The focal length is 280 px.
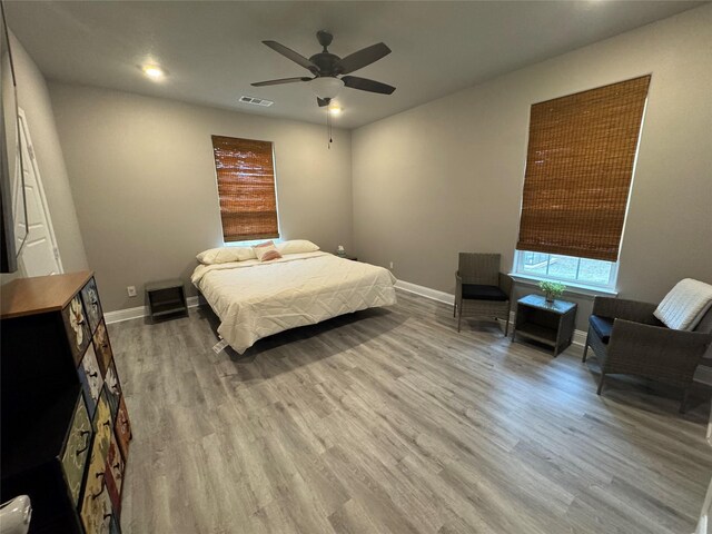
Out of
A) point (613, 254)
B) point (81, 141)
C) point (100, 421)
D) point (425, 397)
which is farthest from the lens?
point (81, 141)

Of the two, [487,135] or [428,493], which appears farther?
[487,135]

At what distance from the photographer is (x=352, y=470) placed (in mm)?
1625

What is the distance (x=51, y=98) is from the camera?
3039 mm

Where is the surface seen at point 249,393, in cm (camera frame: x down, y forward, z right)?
(102, 228, -86)

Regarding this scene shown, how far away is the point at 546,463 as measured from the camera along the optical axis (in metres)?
1.64

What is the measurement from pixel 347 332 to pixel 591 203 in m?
2.80

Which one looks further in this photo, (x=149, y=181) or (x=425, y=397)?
(x=149, y=181)

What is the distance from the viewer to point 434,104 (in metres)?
3.87

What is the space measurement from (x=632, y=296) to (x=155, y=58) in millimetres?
4938

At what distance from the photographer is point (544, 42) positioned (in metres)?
2.49

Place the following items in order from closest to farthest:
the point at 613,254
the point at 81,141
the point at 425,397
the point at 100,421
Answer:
the point at 100,421 → the point at 425,397 → the point at 613,254 → the point at 81,141

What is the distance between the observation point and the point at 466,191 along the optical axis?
12.1ft

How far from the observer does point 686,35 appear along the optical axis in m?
2.12

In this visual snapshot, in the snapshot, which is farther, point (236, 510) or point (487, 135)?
point (487, 135)

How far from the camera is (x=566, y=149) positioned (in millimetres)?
2816

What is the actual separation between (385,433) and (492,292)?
2.06 meters

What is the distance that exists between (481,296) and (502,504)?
2008mm

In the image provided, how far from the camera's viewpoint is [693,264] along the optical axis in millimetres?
2262

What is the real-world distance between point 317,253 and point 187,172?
2.14 metres

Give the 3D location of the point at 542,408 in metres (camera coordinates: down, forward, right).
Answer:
(1.04, 2.07, 1.36)

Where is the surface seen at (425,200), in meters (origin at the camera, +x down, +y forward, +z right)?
(-0.99, 4.22, 1.04)

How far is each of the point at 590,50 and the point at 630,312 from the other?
93.0 inches
